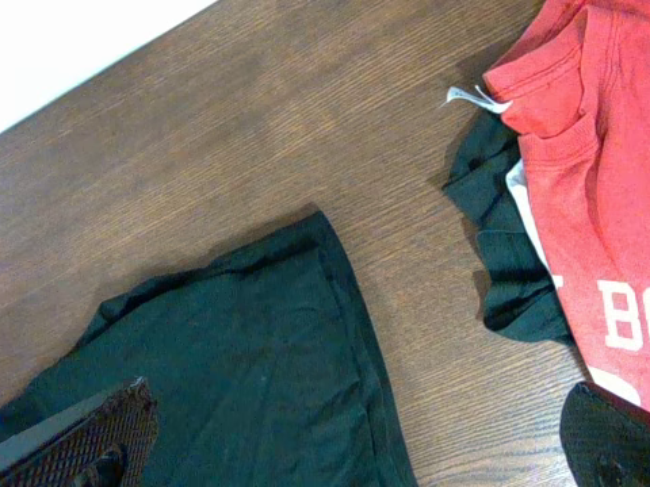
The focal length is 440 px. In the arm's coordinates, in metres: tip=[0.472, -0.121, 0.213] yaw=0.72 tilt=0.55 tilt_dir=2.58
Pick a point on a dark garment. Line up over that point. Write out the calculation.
Dark garment: pixel (522, 313)
Going straight down, the gripper lands at: (414, 323)
Gap right in the picture ≈ 0.071 m
Gap up in the picture ≈ 0.008 m
Picture right, in the arm's axes = (cos(yaw), sin(yaw)) = (cos(0.72), sin(0.72)) = (0.752, 0.659)
Picture up, in the arm's axes = (-sin(yaw), cos(yaw)) = (-0.659, 0.752)
Move = gap right × picture right + gap up × picture up = 0.071 × (0.752, 0.659) + 0.008 × (-0.659, 0.752) = (0.048, 0.053) m
Target = tip + move = (0.472, -0.121) + (0.048, 0.053) = (0.520, -0.068) m
Distance to move = √(0.048² + 0.053²) = 0.072 m
Lined up before moving (within 0.02 m)? 0.072 ≥ 0.02, so no
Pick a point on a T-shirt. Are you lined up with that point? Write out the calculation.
T-shirt: pixel (649, 114)
Going straight down, the gripper lands at: (414, 323)
Gap right in the picture ≈ 0.147 m
Gap up in the picture ≈ 0.131 m
Picture right, in the arm's axes = (cos(yaw), sin(yaw)) = (cos(0.72), sin(0.72)) = (0.752, 0.659)
Picture up, in the arm's axes = (-sin(yaw), cos(yaw)) = (-0.659, 0.752)
Move = gap right × picture right + gap up × picture up = 0.147 × (0.752, 0.659) + 0.131 × (-0.659, 0.752) = (0.024, 0.195) m
Target = tip + move = (0.472, -0.121) + (0.024, 0.195) = (0.496, 0.074) m
Distance to move = √(0.024² + 0.195²) = 0.196 m
Lined up (within 0.02 m)? 0.196 ≥ 0.02, so no
